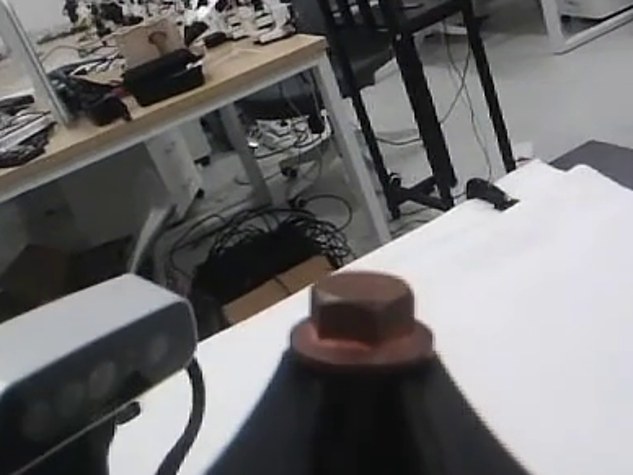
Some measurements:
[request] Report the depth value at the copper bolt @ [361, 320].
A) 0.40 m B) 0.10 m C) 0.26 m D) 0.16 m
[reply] B
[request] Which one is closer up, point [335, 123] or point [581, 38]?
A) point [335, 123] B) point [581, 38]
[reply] A
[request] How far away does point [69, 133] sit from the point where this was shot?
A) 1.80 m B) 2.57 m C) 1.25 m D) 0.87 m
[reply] A
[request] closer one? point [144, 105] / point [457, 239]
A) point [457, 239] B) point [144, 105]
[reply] A
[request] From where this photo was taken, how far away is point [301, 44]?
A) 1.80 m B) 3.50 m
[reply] A
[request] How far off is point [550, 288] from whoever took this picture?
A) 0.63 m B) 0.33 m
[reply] A
